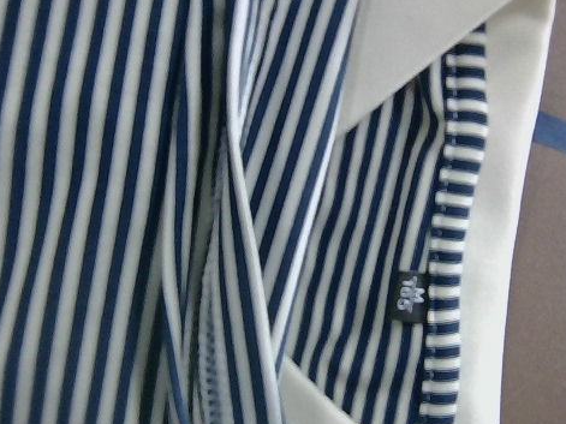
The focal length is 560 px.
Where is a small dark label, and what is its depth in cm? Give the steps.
Location: (407, 305)
Opposite edges: (406, 321), (412, 272)
Size in pixels = sqrt((412 - 406)**2 + (321 - 272)**2) = 49 px
Physical size ~ 1.4 cm
Depth = focal length * physical size / size in pixels = 560 * 1.4 / 49 = 16.0 cm
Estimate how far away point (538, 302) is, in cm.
18.0
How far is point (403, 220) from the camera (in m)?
0.154
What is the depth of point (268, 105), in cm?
13.7
